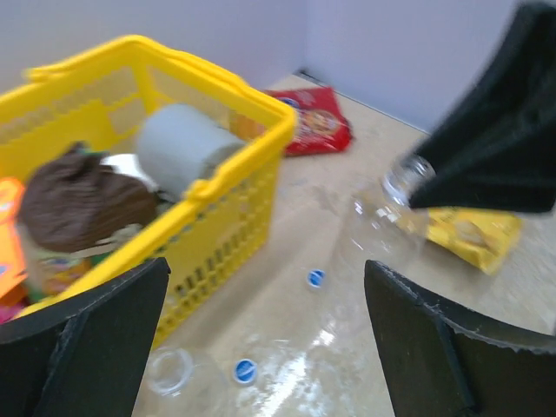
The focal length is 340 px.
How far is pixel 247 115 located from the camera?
1.353 feet

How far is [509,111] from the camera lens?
0.212 meters

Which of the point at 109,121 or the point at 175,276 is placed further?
the point at 109,121

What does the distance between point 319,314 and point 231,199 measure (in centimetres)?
22.0

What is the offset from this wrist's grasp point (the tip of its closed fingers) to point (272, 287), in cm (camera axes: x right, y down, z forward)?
(-0.8, 8.9, 35.4)

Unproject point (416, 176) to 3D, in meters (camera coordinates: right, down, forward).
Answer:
(0.088, -0.023, 0.225)

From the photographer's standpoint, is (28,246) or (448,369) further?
(28,246)

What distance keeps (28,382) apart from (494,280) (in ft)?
1.896

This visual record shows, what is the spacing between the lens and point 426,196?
215 mm

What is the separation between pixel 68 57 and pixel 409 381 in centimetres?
57.3

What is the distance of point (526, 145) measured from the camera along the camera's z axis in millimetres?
180

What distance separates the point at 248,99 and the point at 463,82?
1.597 ft

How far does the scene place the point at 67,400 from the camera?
0.079 meters

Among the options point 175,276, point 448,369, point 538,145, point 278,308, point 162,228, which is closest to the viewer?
point 448,369

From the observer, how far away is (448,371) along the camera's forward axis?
75 mm

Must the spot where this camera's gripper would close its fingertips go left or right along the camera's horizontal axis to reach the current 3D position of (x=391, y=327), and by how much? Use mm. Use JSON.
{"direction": "right", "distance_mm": 44}

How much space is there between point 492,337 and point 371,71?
31.84 inches

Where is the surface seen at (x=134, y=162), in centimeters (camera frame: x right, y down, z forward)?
(-21.2, -7.0, 47.9)

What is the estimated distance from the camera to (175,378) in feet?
0.806

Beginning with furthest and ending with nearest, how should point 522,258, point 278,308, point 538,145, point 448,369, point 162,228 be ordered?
point 522,258 → point 278,308 → point 162,228 → point 538,145 → point 448,369

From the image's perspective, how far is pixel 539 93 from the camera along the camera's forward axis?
6.75 inches

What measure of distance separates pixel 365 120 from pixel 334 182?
0.683 ft

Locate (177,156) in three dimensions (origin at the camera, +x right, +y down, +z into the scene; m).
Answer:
(-0.122, -0.063, 0.391)

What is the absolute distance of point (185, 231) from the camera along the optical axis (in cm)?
32.9

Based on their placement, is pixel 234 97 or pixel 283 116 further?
pixel 234 97

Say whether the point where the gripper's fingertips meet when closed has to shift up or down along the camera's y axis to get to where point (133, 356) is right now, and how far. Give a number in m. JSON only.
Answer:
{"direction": "down", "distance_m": 0.025}

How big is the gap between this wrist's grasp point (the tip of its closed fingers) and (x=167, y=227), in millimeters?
163
